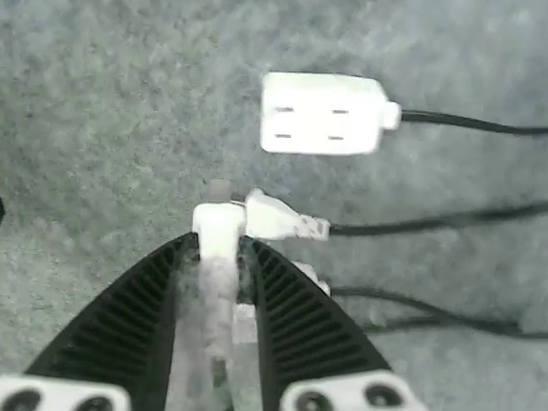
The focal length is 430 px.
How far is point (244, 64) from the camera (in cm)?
19.1
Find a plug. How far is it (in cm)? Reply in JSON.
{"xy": [321, 114], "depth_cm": 18.1}
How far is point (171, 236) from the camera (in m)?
0.23
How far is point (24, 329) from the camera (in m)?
0.28
